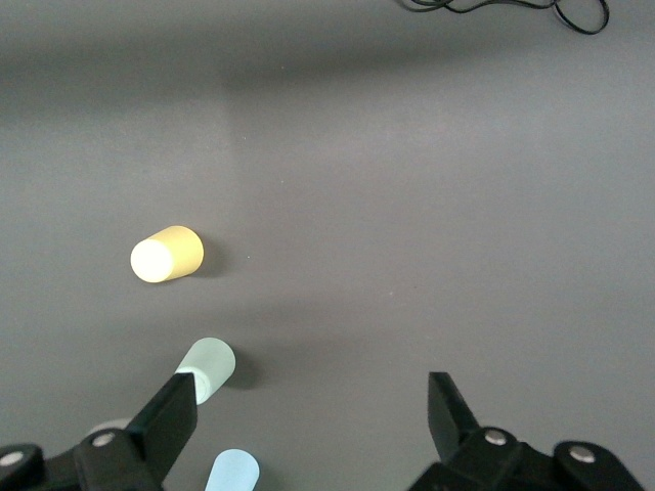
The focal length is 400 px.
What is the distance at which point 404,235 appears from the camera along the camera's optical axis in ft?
1.885

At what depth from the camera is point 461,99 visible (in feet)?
1.777

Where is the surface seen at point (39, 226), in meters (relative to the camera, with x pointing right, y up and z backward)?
(-0.441, 0.031, -0.595)

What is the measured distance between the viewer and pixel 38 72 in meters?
0.559

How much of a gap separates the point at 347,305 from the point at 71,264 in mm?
428

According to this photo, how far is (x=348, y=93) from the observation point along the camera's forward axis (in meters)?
0.546

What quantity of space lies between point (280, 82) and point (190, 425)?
0.499m

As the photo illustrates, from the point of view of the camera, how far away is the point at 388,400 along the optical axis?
0.617 metres

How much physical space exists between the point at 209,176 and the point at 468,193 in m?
0.372

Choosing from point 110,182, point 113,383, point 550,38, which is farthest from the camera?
point 113,383

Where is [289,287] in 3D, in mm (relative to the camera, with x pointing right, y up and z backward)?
(-62, -61, -594)

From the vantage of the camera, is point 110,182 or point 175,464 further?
point 175,464

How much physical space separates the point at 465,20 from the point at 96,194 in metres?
0.577

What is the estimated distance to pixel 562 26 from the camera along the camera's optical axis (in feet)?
1.711

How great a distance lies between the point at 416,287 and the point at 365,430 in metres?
0.244

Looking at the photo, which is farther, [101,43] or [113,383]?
[113,383]

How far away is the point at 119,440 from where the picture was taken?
10.5 cm

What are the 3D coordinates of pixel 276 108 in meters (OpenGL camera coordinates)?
(-0.075, 0.194, -0.554)

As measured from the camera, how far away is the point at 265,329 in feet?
1.990

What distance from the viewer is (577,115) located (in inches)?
21.19

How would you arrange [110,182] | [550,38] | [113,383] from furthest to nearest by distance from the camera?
[113,383] → [110,182] → [550,38]

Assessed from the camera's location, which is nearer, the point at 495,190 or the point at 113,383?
the point at 495,190

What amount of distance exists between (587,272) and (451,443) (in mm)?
565
